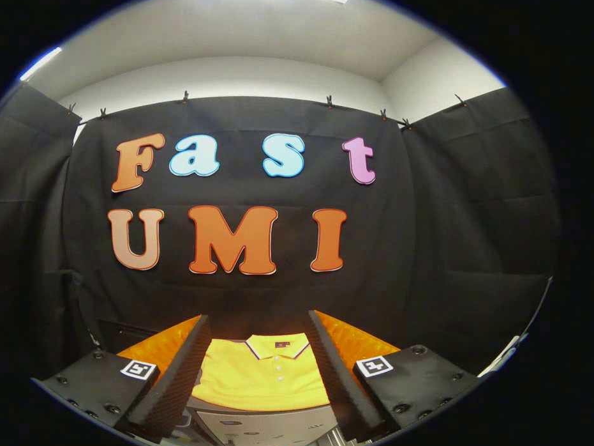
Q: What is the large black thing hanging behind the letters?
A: A black cloth backdrop.
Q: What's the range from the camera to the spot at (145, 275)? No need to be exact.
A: 0.76 m
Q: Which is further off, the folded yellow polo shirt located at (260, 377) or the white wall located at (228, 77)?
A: the white wall
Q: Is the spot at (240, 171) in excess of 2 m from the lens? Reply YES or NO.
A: NO
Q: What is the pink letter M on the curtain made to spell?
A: The M is orange, not pink; it's part of "UMI".
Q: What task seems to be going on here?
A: The gripper seems to be handling or folding a piece of clothing.
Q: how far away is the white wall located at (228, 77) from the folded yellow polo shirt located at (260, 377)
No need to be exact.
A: 1.79 m
